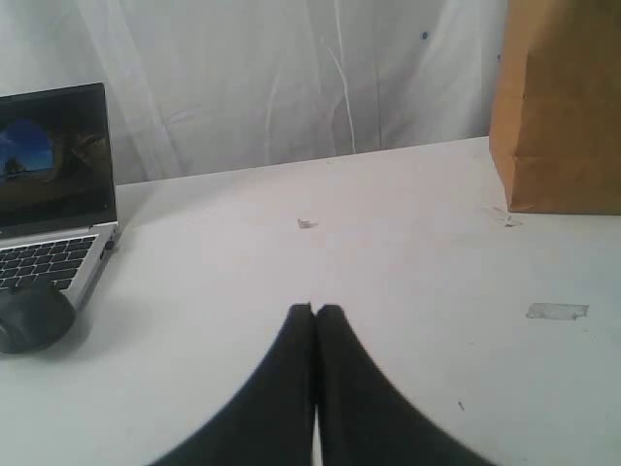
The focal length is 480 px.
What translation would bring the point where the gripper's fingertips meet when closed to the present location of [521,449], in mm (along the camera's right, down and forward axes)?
(138, 125, 198)

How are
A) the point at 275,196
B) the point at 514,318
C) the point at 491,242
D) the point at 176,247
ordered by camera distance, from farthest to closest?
the point at 275,196, the point at 176,247, the point at 491,242, the point at 514,318

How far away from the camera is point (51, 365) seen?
0.44 m

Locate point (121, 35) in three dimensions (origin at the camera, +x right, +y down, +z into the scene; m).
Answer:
(-0.290, -0.273, 0.748)

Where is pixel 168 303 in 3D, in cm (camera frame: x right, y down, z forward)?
(-14.5, 9.5, 49.6)

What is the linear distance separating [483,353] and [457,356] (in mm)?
21

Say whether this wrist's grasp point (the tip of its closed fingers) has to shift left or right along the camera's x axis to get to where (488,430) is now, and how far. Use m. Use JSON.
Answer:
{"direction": "right", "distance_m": 0.122}

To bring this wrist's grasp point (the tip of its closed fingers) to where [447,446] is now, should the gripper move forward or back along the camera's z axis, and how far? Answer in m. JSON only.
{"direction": "back", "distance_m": 0.056}

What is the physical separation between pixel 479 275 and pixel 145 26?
0.61 meters

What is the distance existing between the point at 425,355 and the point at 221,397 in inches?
6.65

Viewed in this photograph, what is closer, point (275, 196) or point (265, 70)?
point (275, 196)

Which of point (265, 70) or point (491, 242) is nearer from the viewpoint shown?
point (491, 242)

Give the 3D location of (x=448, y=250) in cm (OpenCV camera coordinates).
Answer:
(15.0, 4.3, 51.5)

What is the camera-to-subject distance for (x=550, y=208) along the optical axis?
54.3 centimetres

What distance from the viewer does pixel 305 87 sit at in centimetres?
79.1

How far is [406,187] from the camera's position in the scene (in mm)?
645

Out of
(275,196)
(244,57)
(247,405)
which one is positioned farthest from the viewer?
(244,57)

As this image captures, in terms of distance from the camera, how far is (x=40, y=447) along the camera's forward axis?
0.37 metres

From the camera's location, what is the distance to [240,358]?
0.42 m

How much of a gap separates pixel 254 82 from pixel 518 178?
0.45 m

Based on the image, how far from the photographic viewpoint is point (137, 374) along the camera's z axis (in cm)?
41.8

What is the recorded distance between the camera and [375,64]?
77.2 centimetres

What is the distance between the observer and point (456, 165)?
2.234 feet

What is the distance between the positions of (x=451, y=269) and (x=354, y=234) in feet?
0.41

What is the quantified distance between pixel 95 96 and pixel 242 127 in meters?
0.25

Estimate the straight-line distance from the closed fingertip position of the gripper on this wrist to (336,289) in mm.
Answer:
366

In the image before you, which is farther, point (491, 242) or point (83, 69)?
point (83, 69)
